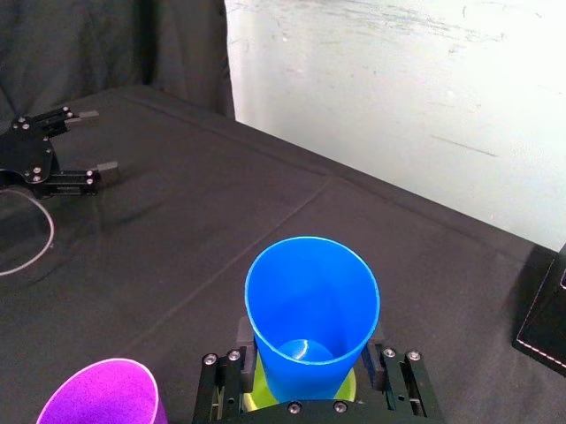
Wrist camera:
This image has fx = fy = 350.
* **the purple cup at <102, 396> observed depth:** 9 inches
* **the blue cup at <311, 301> observed depth:** 7 inches
* **the point at <468, 181> observed depth:** 27 inches
* **the point at <340, 149> observed depth:** 34 inches
* **the point at <289, 93> observed depth:** 35 inches
* **the point at <315, 129> observed depth:** 35 inches
* **the point at <329, 13>/the point at <275, 292> farther from lens:** the point at <329, 13>
